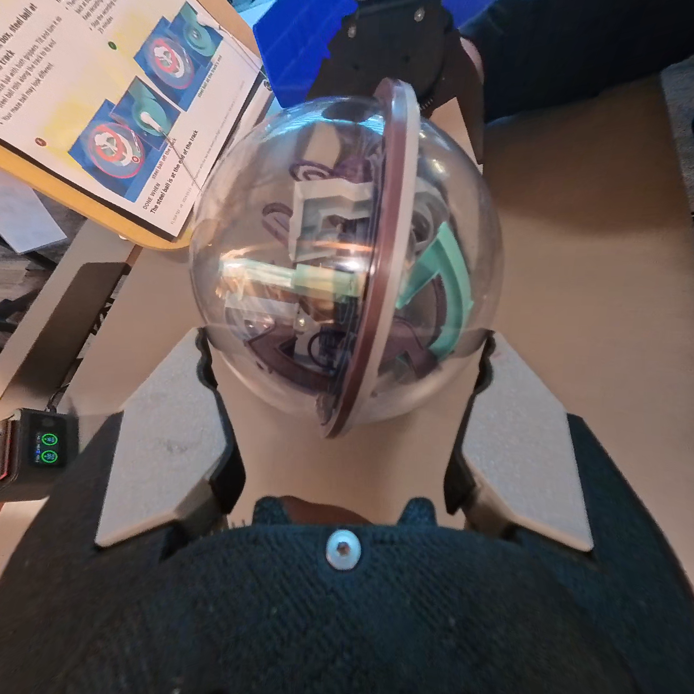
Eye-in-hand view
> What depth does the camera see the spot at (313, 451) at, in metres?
about 0.231m
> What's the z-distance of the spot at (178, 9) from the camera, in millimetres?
about 326mm
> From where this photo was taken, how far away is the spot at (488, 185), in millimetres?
about 280mm
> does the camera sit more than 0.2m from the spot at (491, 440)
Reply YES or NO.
NO
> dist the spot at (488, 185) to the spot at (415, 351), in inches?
about 10.3in
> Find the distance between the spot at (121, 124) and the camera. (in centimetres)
about 28.5cm
